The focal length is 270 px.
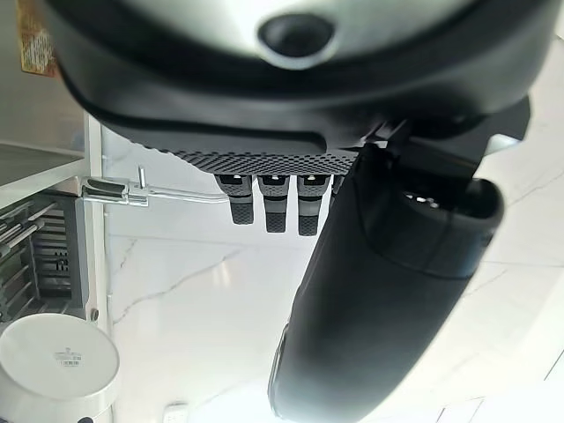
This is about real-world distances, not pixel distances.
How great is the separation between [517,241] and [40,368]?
1009 mm

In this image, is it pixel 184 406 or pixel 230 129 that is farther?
pixel 184 406

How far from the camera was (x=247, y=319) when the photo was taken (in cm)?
82.0

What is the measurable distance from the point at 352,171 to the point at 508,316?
1.047 meters

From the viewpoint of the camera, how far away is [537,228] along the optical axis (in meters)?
0.729

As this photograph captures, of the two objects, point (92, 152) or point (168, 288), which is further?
point (168, 288)

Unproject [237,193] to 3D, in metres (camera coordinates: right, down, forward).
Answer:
(-0.034, -0.017, 0.156)

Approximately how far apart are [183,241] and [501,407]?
129.7 cm

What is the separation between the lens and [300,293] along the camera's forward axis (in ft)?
0.266

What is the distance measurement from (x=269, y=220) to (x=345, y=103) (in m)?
0.151

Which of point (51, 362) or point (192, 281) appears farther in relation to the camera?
point (192, 281)

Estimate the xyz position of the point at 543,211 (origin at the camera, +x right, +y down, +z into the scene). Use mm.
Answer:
(662, -28, 714)

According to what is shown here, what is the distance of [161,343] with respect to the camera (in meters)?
0.751

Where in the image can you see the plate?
(56, 364)

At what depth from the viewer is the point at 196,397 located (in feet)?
2.885

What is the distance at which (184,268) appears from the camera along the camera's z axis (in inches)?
27.06

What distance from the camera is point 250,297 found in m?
0.793

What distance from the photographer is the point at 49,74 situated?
38.7cm
